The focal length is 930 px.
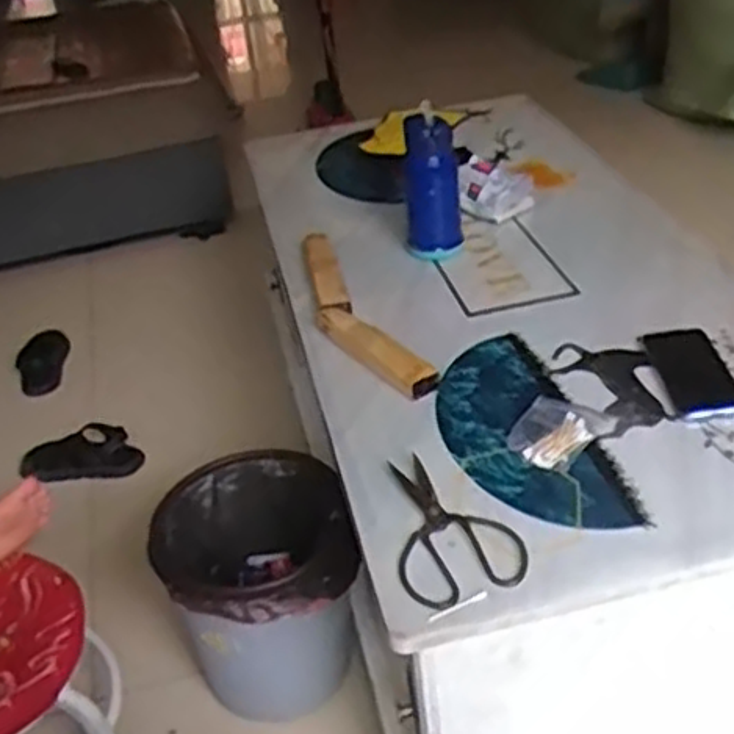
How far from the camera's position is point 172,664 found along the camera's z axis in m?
1.328

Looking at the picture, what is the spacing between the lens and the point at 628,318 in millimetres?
1177

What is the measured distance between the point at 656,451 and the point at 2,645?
73.8 cm

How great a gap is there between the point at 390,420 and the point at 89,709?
1.611 feet

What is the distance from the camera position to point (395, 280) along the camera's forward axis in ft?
4.479

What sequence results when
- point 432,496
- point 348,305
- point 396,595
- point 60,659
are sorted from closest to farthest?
point 396,595 < point 432,496 < point 60,659 < point 348,305

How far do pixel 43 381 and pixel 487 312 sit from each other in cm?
107.8

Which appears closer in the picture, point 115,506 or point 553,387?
point 553,387

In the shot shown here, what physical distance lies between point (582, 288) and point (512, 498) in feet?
1.430

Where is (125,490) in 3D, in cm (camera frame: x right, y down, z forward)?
(-43.8, 22.4, 170.7)

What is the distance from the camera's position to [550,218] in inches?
57.40

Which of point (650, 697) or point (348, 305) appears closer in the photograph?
point (650, 697)

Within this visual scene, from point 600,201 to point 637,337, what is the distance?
41.7 cm

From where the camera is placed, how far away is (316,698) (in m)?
1.221

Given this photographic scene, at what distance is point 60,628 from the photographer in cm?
104.5

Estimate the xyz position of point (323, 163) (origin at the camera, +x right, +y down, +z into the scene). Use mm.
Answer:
(-82, -384, 1745)

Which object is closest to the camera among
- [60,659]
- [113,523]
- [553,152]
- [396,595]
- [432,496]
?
[396,595]

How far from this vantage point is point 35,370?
1934 mm

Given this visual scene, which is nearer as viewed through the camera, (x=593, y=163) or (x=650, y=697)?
(x=650, y=697)

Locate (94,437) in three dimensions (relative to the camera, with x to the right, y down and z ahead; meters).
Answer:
(-0.493, 0.127, 1.697)

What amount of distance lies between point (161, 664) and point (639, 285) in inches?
33.17

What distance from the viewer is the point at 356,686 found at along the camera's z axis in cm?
120.5

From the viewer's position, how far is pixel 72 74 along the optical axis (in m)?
2.224
